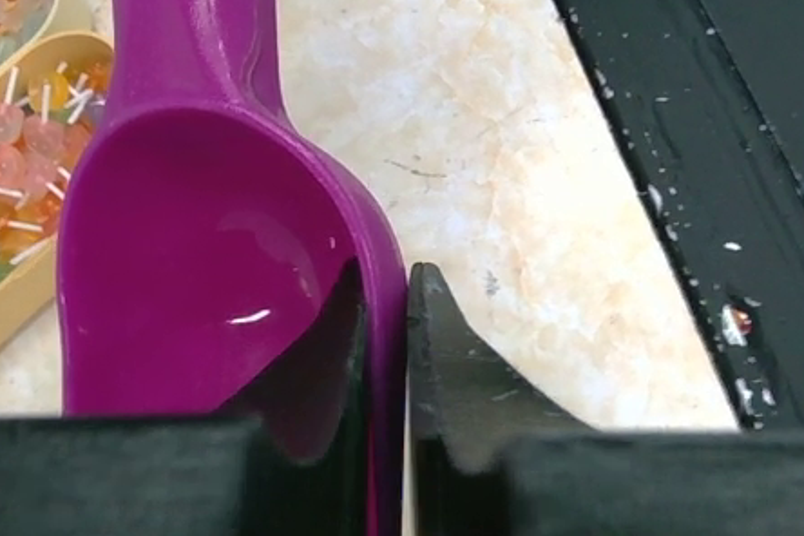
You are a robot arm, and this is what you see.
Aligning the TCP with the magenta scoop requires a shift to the left.
